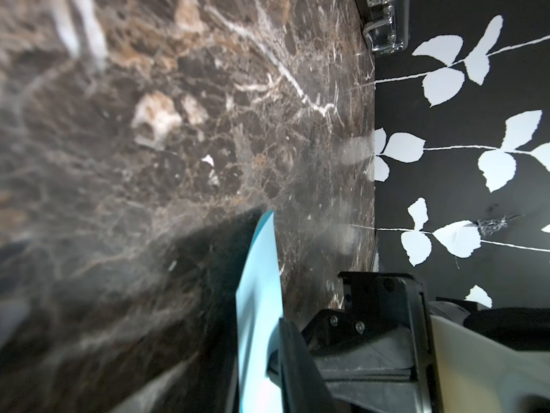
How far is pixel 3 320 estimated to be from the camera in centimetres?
3.8

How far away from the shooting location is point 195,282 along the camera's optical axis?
0.078 meters

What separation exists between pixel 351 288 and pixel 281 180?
9.9cm

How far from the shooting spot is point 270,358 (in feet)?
0.322

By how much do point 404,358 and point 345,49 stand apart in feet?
0.954

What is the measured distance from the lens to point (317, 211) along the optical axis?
19.7cm

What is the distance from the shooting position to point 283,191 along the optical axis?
5.43 inches

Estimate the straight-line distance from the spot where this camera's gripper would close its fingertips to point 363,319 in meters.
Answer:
0.082

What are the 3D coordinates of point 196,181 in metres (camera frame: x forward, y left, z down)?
(0.077, 0.027, -0.008)

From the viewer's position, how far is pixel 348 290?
18.0 cm

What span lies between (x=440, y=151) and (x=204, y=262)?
71.2 cm

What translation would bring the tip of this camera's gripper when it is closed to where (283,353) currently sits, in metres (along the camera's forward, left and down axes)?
(-0.017, -0.010, -0.002)

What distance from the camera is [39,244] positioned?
4.2 centimetres

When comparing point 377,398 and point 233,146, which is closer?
point 233,146

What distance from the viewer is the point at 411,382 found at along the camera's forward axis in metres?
0.120

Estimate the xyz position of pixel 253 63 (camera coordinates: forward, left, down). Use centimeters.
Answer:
(10.5, 1.0, -6.2)

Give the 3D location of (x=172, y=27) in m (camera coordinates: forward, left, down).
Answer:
(0.066, 0.031, -0.050)

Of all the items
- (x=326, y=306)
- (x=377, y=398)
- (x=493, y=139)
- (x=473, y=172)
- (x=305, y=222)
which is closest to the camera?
(x=377, y=398)

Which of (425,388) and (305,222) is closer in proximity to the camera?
(425,388)

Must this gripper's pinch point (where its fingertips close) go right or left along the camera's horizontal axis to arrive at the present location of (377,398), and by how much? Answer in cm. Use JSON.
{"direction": "right", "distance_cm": 5.5}

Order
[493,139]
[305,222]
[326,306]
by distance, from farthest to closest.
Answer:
[493,139]
[326,306]
[305,222]

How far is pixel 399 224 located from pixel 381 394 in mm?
682

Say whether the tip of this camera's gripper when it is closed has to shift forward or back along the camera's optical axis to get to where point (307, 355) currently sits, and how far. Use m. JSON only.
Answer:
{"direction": "back", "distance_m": 0.020}

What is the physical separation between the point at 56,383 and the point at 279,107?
5.11 inches

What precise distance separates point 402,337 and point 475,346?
3.5 cm

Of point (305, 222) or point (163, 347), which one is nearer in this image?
point (163, 347)

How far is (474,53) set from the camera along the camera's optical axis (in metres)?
0.533
